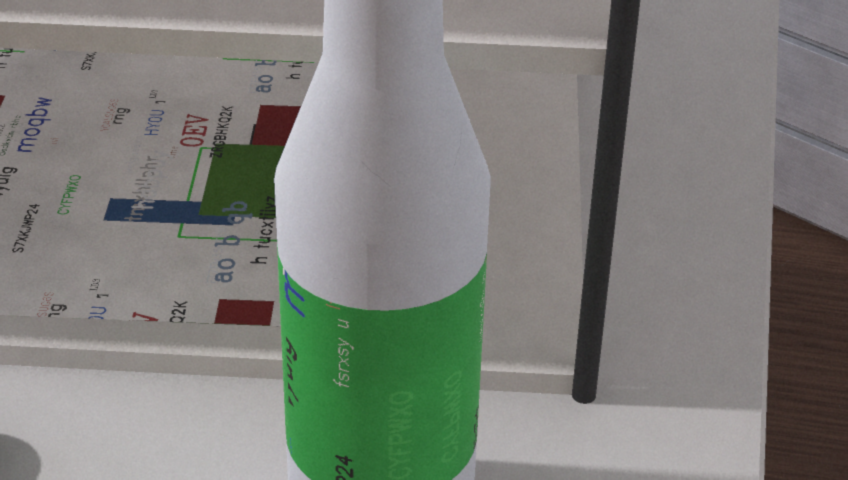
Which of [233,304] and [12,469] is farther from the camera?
[233,304]

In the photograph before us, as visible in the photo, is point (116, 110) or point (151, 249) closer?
point (151, 249)

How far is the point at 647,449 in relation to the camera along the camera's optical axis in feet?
1.884

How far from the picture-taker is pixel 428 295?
1.487 ft

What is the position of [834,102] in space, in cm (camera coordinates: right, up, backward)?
(46.7, 15.6, -188.9)

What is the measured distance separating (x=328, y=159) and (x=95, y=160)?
0.275m

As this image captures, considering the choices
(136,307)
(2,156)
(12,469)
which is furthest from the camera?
(2,156)

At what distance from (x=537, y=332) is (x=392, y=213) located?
0.601ft

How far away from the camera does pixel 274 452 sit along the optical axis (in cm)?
57.0

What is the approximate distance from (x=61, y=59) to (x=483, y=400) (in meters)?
0.279

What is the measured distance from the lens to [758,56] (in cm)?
78.1

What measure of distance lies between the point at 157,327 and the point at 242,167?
0.339ft

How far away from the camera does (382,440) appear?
483mm

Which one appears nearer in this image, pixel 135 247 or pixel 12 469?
pixel 12 469

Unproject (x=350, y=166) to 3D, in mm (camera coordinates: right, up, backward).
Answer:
(-19, 19, -433)

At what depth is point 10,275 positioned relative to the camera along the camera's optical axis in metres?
0.627

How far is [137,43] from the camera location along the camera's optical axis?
51.5cm

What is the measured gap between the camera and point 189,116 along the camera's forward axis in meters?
0.714

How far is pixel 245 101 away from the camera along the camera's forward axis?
28.53 inches

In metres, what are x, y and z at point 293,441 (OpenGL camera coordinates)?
(-0.040, -0.061, -0.505)

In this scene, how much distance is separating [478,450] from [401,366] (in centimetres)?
11.6

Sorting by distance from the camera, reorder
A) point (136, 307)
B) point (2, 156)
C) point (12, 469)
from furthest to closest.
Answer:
1. point (2, 156)
2. point (136, 307)
3. point (12, 469)

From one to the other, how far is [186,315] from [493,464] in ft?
0.423
